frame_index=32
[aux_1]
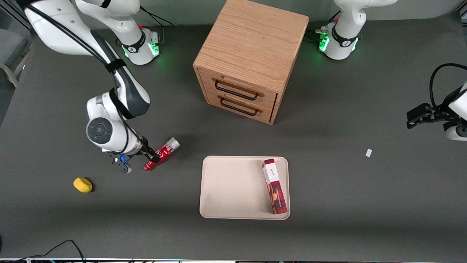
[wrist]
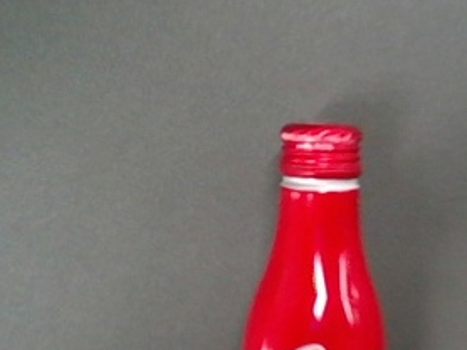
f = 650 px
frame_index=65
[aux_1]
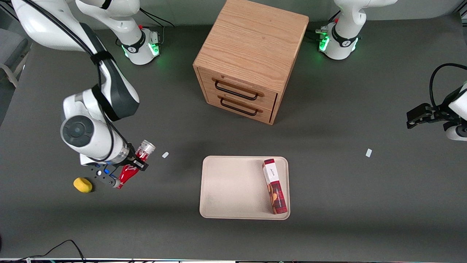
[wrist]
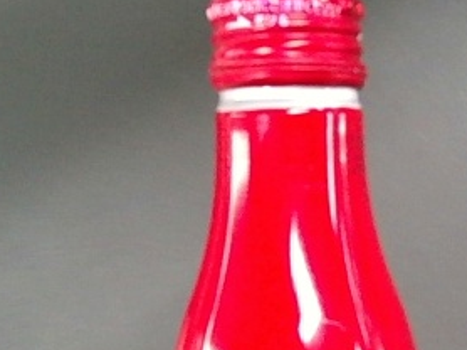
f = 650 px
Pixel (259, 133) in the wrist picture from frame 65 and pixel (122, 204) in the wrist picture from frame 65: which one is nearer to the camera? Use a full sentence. In the depth comparison of pixel (259, 133) in the wrist picture from frame 65 and pixel (122, 204) in the wrist picture from frame 65, the closer one is pixel (259, 133) in the wrist picture from frame 65.
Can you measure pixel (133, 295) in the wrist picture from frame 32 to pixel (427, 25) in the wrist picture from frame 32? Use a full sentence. Between pixel (133, 295) in the wrist picture from frame 32 and pixel (427, 25) in the wrist picture from frame 32, the distance is 0.149m.
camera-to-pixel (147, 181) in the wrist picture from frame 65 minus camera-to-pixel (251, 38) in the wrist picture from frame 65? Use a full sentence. The difference in camera distance, pixel (147, 181) in the wrist picture from frame 65 minus pixel (251, 38) in the wrist picture from frame 65, is 0.281m.
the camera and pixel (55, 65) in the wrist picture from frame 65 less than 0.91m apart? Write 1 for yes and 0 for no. 1
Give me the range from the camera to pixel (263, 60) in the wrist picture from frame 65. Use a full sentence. The z-distance from the camera to pixel (263, 60) in the wrist picture from frame 65 is 0.105m.
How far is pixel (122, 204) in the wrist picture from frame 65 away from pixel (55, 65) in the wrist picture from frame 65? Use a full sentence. Pixel (122, 204) in the wrist picture from frame 65 and pixel (55, 65) in the wrist picture from frame 65 sit about 0.086m from each other.
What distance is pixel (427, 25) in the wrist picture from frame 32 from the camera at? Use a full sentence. The distance between the lens and pixel (427, 25) in the wrist picture from frame 32 is 0.237m.
